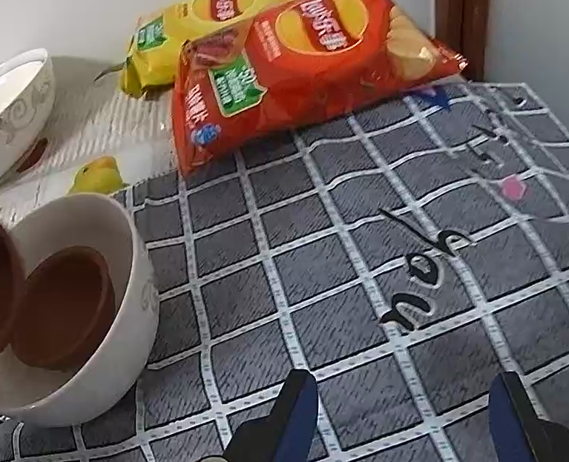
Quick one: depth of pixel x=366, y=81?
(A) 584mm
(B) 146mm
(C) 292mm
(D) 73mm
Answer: (C) 292mm
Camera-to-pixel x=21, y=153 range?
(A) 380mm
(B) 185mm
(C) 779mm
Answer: (A) 380mm
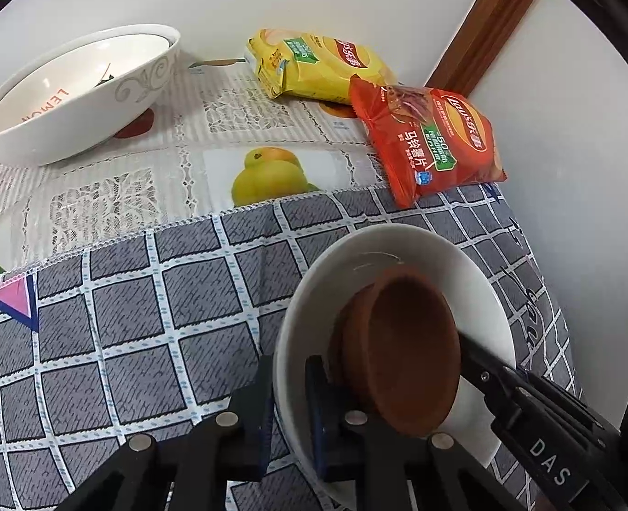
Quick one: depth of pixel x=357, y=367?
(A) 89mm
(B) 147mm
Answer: (A) 89mm
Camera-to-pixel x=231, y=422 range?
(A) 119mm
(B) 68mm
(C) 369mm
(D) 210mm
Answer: (B) 68mm
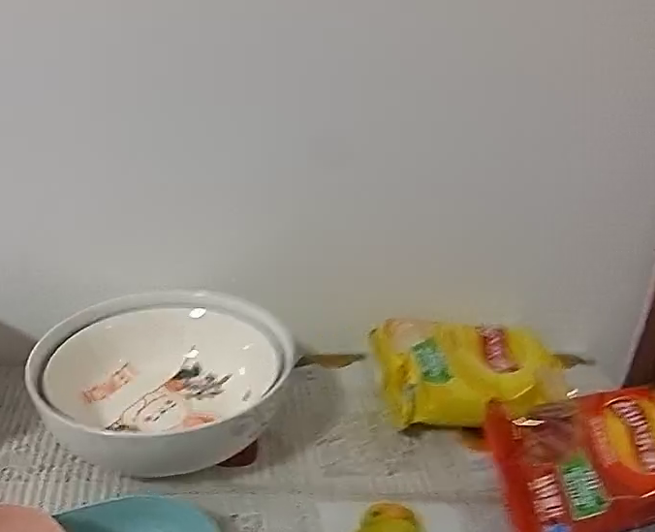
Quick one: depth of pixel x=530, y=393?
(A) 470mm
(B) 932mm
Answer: (A) 470mm
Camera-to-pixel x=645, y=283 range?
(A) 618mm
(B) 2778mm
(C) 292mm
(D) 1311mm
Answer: (A) 618mm
